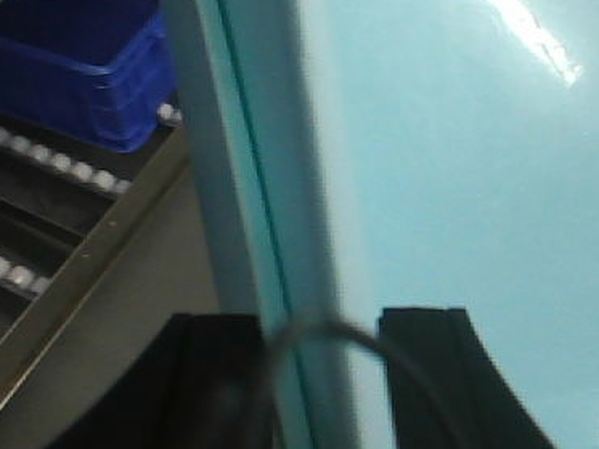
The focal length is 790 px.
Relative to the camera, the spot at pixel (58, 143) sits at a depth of 114.0 cm.
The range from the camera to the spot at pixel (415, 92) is 20.3 cm.
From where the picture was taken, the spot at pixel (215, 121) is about 14.7 cm away.
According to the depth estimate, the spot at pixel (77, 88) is 93.6 cm from the camera.
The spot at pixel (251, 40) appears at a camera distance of 13.0 cm.
